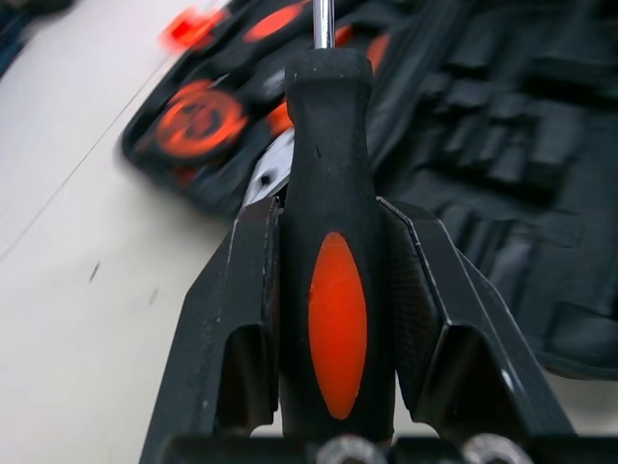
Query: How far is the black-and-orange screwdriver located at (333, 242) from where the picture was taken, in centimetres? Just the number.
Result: 7.2
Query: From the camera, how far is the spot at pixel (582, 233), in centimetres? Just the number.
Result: 18.7
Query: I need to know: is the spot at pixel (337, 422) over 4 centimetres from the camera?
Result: Yes.
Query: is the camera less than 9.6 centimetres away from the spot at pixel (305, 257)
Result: Yes.
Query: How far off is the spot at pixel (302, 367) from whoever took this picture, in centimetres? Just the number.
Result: 6.8
